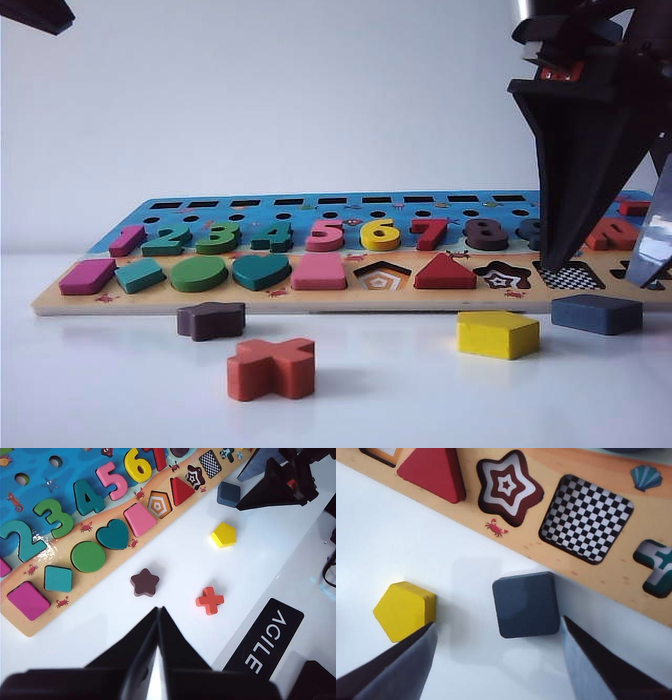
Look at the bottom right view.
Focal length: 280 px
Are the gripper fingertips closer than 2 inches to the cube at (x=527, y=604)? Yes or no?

Yes.

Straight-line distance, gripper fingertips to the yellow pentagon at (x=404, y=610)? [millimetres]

About 61 millimetres.

